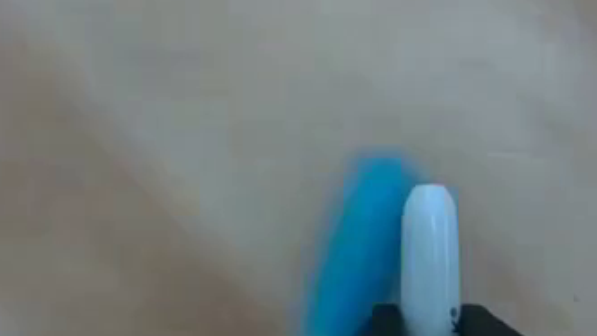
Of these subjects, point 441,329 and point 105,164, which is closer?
point 441,329

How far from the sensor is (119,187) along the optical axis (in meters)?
0.12

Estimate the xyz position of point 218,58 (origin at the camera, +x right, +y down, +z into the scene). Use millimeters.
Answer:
(-16, -22, 124)

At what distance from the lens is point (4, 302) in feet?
0.42

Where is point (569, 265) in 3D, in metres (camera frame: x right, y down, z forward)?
(0.054, 0.019, 0.110)

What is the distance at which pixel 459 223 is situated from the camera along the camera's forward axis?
11.4 centimetres

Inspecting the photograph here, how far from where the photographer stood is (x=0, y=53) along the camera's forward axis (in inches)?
5.16

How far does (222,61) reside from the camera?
124 mm

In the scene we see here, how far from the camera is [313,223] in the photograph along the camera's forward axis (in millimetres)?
118

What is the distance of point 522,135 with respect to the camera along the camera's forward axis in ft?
0.37

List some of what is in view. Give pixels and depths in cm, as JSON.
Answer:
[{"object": "blue marker", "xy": [355, 266], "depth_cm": 11.1}, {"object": "white marker", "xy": [427, 286], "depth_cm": 10.0}]

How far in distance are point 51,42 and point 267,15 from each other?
4.5cm

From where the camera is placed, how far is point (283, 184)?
0.12 metres

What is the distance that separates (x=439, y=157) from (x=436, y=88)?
0.01 m

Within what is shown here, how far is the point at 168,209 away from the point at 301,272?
0.03 meters

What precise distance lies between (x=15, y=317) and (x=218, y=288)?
0.04 metres
